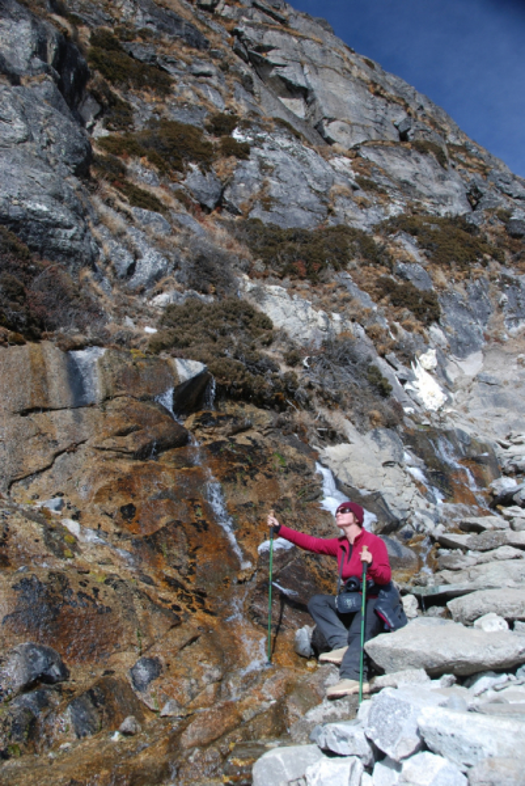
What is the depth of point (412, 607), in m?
6.688
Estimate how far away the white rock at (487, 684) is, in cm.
399.8
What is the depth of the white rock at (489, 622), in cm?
514.5
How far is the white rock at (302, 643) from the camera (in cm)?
580.5
